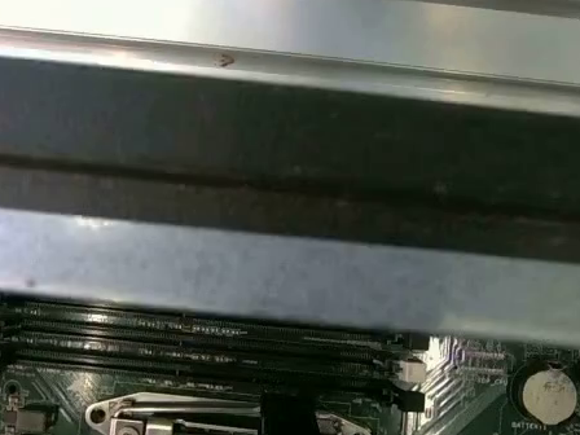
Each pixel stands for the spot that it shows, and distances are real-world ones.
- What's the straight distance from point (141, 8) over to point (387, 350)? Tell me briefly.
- Somewhere around 6.8 inches.
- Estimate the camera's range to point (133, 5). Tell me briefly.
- 8.7 inches or so.
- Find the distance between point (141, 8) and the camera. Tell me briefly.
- About 8.7 inches from the camera.
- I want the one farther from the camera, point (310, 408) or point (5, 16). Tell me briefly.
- Point (5, 16) sits farther back.
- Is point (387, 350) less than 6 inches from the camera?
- Nope
